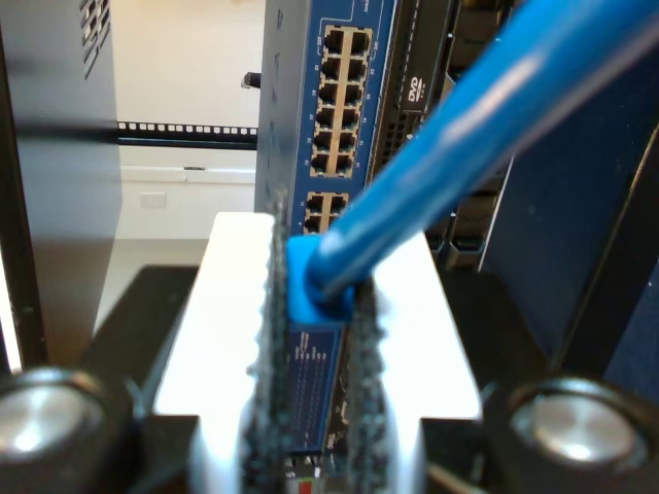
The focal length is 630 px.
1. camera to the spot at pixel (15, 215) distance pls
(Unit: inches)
13.7 inches
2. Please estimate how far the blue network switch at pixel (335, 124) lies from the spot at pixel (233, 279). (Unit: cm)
27.1 centimetres
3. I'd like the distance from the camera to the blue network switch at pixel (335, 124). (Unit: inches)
13.8 inches
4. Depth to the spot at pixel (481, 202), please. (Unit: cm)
36.4 centimetres
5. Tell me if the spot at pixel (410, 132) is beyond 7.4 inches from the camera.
Yes
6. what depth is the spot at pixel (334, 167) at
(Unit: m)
0.366 metres
